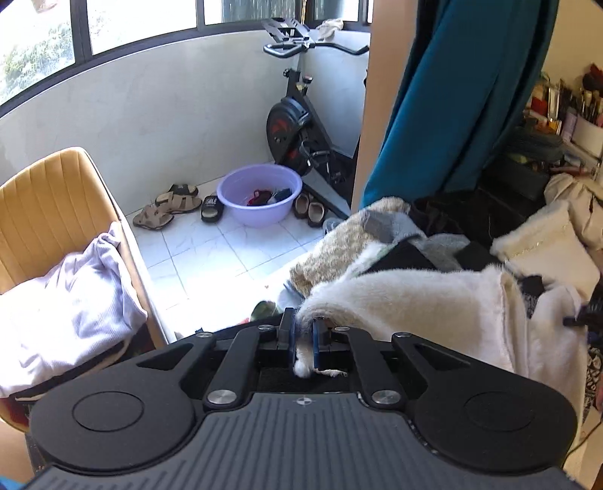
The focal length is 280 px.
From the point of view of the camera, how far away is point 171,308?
108.5 cm

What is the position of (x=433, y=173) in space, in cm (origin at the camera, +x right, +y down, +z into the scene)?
(27.4, -15.1, 52.8)

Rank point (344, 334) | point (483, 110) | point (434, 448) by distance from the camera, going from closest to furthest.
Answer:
point (434, 448) < point (344, 334) < point (483, 110)

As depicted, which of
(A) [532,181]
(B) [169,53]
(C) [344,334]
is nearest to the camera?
(C) [344,334]

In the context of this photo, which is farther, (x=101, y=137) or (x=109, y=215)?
(x=101, y=137)

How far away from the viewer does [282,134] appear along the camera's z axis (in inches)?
61.50

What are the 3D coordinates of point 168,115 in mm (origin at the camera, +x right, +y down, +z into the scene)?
(-789, -761, 1375)

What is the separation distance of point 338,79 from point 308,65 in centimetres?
19.6

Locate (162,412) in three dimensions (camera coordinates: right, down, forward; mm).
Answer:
(-32, 38, 49)

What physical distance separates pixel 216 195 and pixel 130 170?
582 mm

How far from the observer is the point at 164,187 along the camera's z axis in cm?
160.3

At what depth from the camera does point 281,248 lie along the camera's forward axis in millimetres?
1348

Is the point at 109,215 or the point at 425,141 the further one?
the point at 109,215

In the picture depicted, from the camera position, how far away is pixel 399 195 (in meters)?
0.628

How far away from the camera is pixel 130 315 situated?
15.49 inches

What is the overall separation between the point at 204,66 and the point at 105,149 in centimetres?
75.5

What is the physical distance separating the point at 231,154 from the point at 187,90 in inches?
20.95

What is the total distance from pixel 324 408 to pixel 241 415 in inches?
0.75

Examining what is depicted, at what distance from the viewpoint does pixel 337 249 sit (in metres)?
0.518

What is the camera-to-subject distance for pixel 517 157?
46.8 cm

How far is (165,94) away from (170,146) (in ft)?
1.087

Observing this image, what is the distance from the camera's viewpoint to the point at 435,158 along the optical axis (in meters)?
0.501
